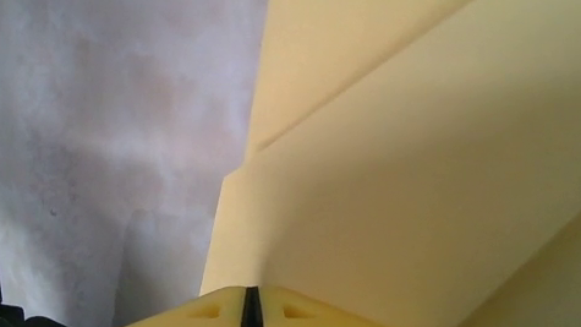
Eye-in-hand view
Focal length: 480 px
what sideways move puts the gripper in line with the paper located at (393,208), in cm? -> right by 2.1
